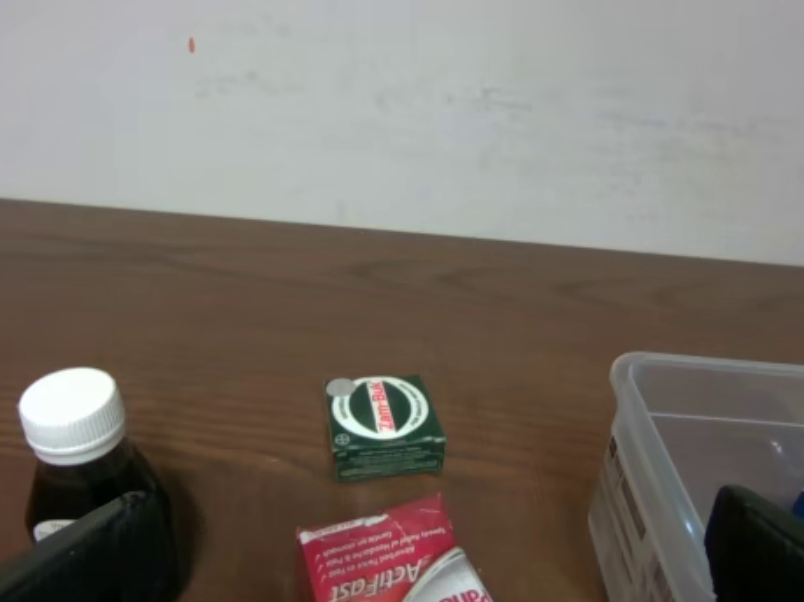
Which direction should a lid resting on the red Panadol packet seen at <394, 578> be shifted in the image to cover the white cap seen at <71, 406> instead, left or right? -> left
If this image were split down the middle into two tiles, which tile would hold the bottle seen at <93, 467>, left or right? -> left
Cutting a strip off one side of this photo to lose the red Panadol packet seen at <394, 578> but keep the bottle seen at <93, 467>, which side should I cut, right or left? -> right
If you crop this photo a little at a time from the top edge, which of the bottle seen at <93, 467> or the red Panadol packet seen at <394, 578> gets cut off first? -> the bottle
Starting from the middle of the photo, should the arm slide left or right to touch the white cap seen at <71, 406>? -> left
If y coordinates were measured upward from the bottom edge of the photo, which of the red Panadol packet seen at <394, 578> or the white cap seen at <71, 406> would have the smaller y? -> the red Panadol packet
